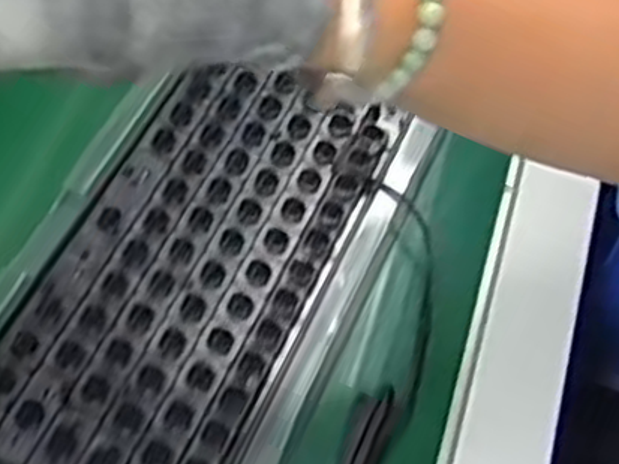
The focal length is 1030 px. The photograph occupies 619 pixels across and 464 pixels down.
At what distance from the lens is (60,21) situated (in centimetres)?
26.0

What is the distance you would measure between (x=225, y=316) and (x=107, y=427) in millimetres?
71

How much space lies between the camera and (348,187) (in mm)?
511

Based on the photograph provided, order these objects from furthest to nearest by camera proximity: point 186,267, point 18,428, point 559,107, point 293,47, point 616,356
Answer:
point 616,356 > point 186,267 > point 18,428 > point 559,107 > point 293,47

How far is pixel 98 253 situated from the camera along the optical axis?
0.495m

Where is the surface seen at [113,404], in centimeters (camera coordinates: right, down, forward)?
(-8.4, 7.3, 45.4)

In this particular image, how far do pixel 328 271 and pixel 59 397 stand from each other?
0.439 feet

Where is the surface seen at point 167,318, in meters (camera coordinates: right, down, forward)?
(-0.064, 0.038, 0.475)

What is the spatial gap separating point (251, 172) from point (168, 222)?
0.047m

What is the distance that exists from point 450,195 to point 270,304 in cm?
10.0

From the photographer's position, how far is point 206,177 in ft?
1.694

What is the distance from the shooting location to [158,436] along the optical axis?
448 millimetres

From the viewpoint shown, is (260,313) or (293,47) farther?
(260,313)

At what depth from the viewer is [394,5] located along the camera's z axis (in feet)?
0.996

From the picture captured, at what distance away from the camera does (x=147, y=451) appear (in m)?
0.445

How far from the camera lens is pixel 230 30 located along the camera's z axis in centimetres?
28.2

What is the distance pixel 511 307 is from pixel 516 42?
0.647ft

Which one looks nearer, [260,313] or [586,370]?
[260,313]

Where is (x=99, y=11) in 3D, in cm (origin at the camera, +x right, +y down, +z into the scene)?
(-5.4, -5.7, 26.2)

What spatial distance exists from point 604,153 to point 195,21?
0.179 m

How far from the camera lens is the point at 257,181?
1.689 ft

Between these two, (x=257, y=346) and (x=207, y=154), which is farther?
(x=207, y=154)

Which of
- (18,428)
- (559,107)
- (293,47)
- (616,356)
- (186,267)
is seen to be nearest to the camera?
(293,47)
